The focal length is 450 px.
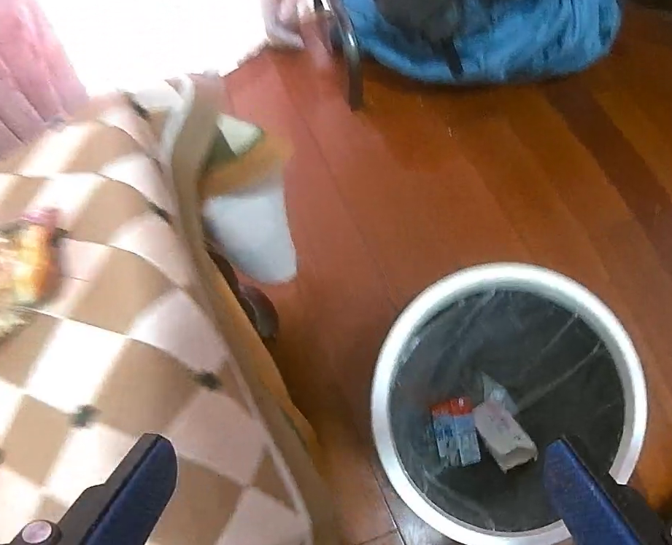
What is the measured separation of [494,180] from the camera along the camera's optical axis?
0.749 metres

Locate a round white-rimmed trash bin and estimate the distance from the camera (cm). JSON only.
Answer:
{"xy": [632, 366], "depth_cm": 32.7}

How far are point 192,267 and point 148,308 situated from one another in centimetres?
6.4

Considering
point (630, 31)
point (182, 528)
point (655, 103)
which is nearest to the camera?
point (182, 528)

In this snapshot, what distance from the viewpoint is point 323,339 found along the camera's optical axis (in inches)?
26.33

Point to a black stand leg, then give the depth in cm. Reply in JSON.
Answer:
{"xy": [348, 53], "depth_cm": 74.7}

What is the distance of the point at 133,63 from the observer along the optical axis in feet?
2.912

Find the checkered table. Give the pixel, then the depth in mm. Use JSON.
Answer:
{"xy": [122, 395], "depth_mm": 213}

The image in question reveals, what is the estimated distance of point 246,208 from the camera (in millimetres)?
534

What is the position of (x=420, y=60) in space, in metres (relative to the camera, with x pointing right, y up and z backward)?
(0.151, 0.395, -0.755)

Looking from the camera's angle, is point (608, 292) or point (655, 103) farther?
point (655, 103)

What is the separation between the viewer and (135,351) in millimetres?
223

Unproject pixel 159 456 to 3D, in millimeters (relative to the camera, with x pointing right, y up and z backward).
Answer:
(-42, -43, -94)

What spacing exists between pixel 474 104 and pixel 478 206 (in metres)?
0.251

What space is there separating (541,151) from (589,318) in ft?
1.663

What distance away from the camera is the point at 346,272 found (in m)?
0.710

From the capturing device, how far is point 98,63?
0.834 meters

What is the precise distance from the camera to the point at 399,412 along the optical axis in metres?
0.389

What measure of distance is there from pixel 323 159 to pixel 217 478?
0.685 m

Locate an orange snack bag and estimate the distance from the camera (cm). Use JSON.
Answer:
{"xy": [1, 279], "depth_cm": 23.2}

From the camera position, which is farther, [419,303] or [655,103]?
[655,103]
